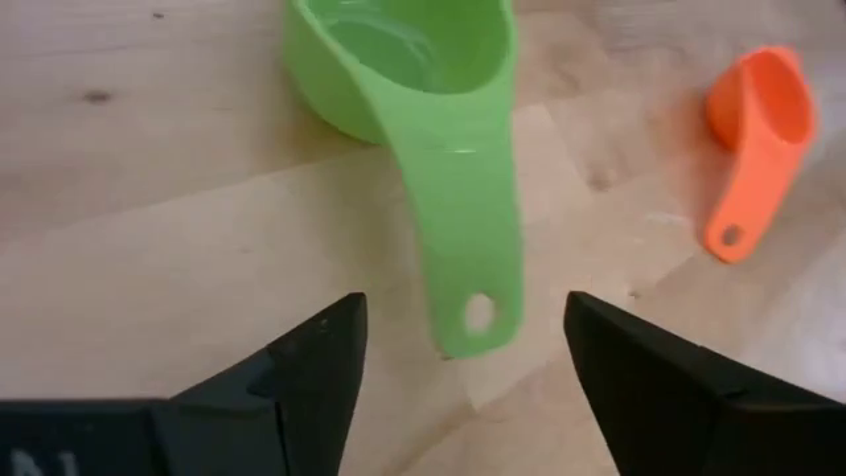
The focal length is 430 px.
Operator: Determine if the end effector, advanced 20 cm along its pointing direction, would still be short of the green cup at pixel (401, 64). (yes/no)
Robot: No.
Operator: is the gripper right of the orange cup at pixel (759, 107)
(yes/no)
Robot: No.
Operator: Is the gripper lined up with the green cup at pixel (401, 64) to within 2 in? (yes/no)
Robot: No.
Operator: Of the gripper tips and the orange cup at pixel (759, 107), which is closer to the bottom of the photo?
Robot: The gripper tips.
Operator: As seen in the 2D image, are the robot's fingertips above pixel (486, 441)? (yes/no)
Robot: Yes.
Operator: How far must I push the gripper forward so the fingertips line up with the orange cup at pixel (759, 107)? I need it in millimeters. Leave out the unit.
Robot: 140
